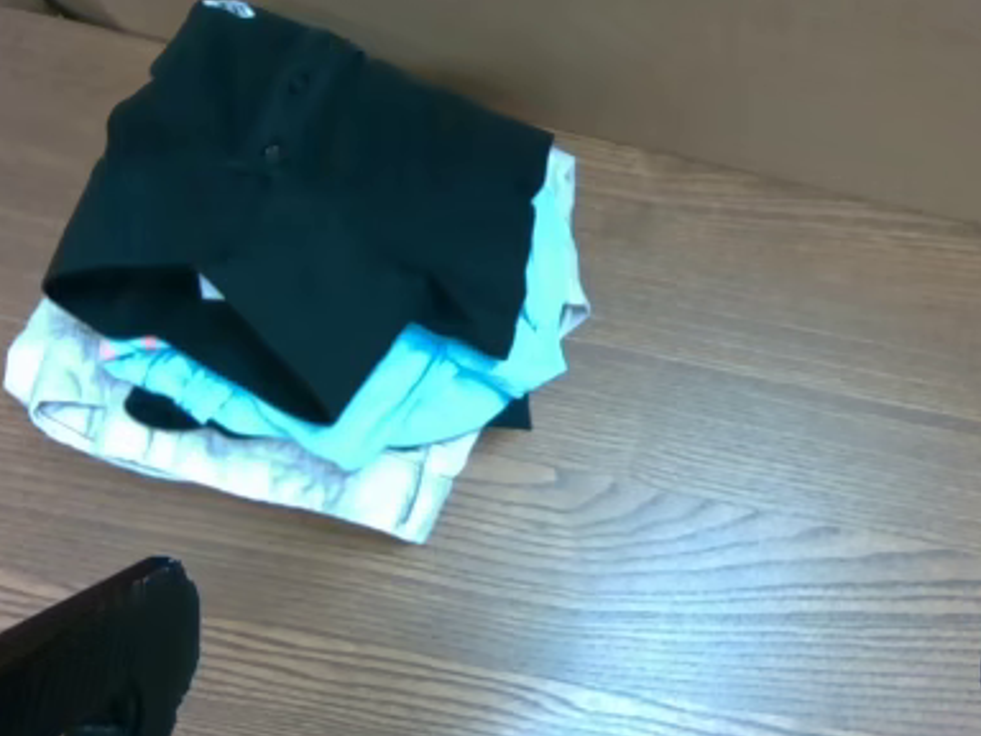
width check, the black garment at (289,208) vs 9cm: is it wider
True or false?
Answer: true
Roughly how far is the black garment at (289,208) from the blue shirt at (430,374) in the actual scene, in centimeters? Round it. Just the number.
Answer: 11
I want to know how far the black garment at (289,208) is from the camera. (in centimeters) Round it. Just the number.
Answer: 37
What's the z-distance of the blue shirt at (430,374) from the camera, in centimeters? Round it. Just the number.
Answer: 42
